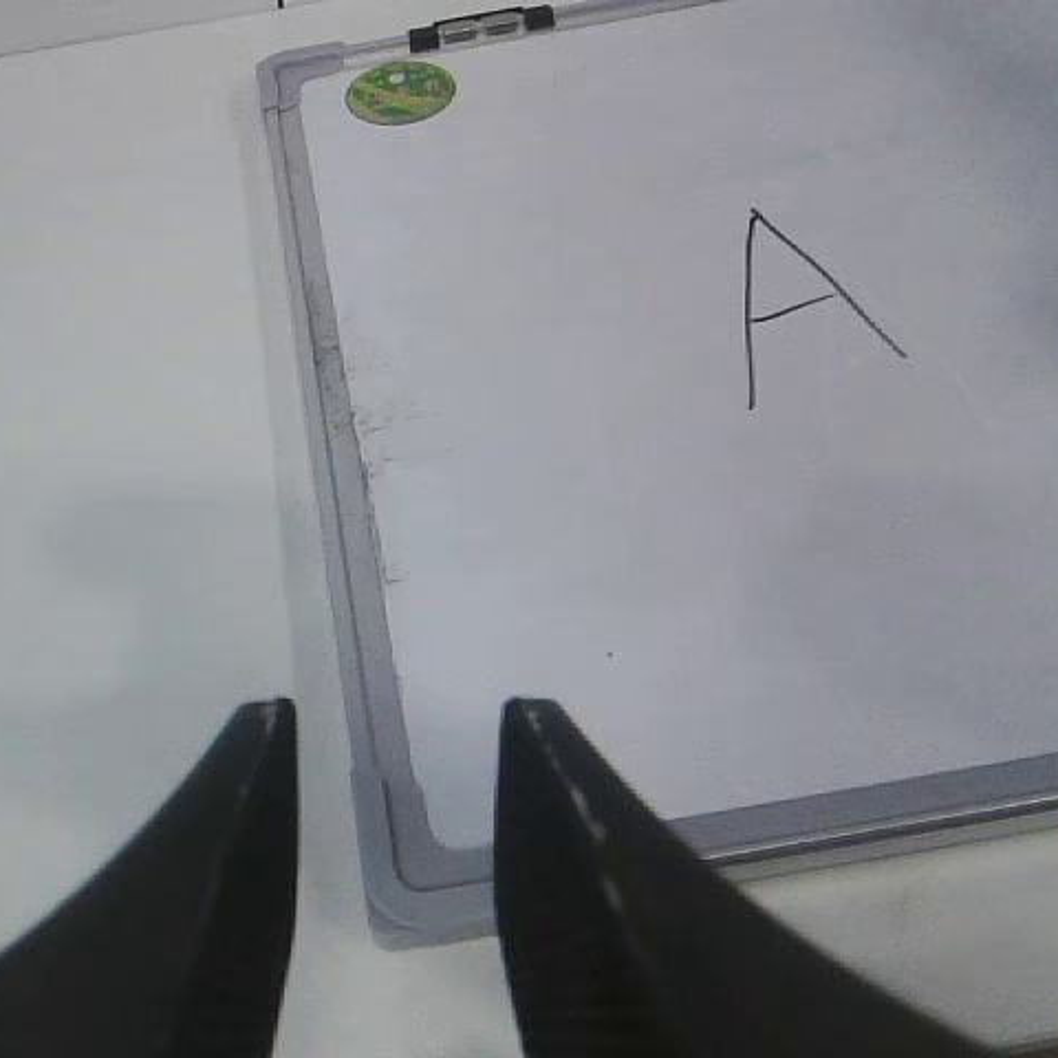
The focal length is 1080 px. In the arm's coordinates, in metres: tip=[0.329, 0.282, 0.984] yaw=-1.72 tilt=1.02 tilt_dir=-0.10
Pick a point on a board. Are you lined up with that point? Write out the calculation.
Board: pixel (596, 530)
Spot straight below the gripper: below the image
Error right in the image ≈ 0.058 m
Error up in the image ≈ 0.165 m
Image right, in the arm's axes = (cos(yaw), sin(yaw)) = (cos(-1.72), sin(-1.72)) = (-0.149, -0.989)
Image up, in the arm's axes = (-sin(yaw), cos(yaw)) = (0.989, -0.149)
Move = error right × image right + error up × image up = 0.058 × (-0.149, -0.989) + 0.165 × (0.989, -0.149) = (0.155, -0.082) m
Target = tip + move = (0.329, 0.282) + (0.155, -0.082) = (0.484, 0.200) m
Length of the move = √(0.155² + (-0.082)²) = 0.175 m
Lined up (within 0.02 m)? 0.175 ≥ 0.02, so no
